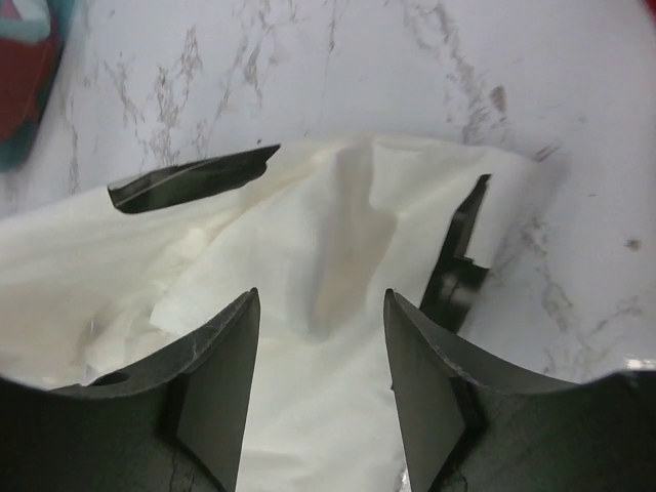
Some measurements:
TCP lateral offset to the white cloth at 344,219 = 0.4 inches to the right
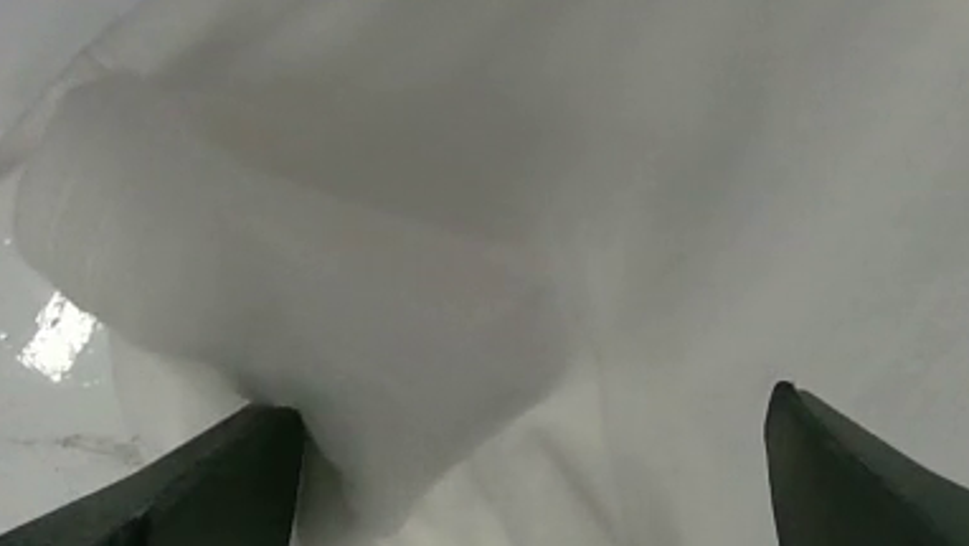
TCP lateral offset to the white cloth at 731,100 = 1.5 inches to the right
